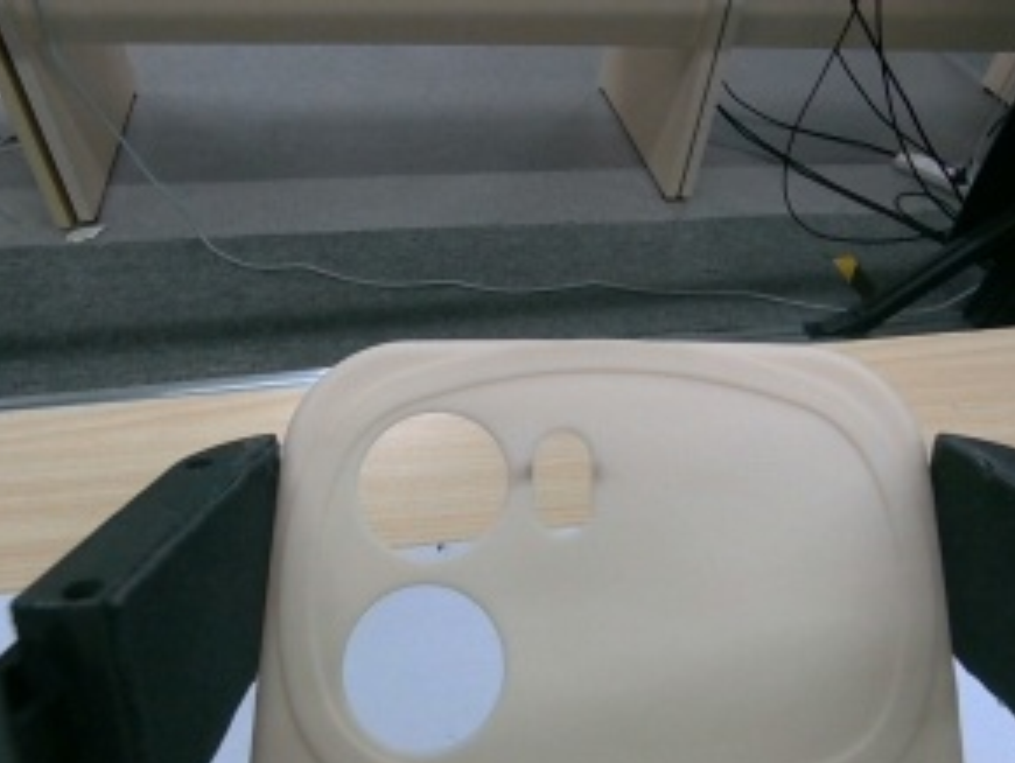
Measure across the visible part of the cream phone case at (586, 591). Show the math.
Physical size ≈ 8.0 cm
Edges: (271, 591), (939, 591)
Size in the image = 939 − 271 = 668 px
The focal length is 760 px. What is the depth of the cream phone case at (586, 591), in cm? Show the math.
Distance from the camera = focal length × physical size / size in the image = 760 × 8.0 / 668 = 9.1 cm
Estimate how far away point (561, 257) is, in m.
1.486
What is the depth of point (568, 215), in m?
1.585
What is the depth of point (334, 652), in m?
0.088
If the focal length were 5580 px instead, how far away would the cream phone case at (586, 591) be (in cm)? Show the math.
Distance from the camera = focal length × physical size / size in the image = 5580 × 8.0 / 668 = 66.8 cm
